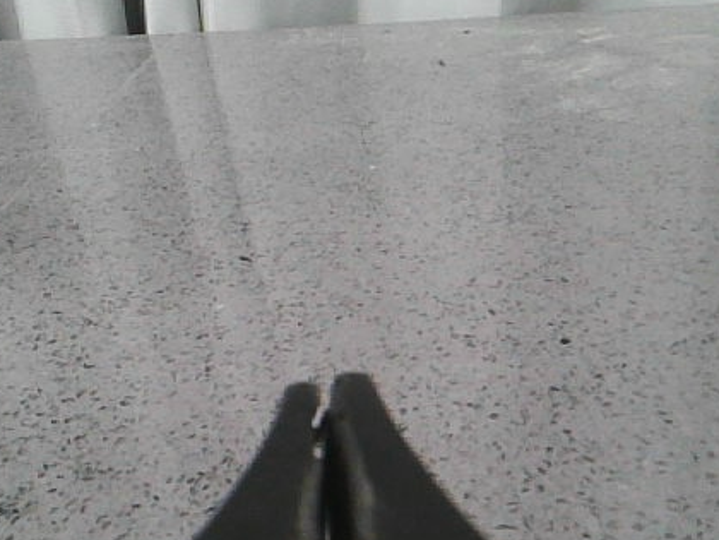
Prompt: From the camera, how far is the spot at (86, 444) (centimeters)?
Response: 24.1 cm

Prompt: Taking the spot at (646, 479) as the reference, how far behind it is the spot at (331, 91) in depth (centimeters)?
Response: 28.2 cm

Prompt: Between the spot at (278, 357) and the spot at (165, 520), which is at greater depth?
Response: the spot at (278, 357)

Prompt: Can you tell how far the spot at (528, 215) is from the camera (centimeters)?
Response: 34.9 cm

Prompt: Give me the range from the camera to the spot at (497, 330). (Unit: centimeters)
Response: 27.9 cm

